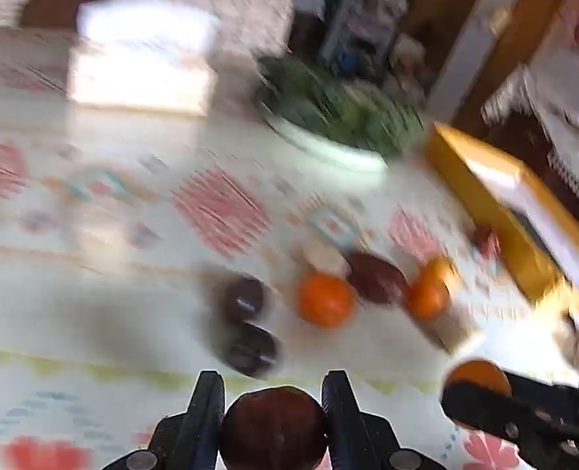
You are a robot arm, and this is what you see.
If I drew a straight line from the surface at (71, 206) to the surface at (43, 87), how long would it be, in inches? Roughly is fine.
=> About 9 in.
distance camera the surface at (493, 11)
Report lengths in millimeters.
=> About 2384 mm.
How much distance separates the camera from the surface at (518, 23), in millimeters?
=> About 2232 mm.
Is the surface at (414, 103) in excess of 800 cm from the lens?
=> No.
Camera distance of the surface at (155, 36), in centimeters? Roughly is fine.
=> About 36 cm.
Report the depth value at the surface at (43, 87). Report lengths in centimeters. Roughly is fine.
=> About 36 cm.
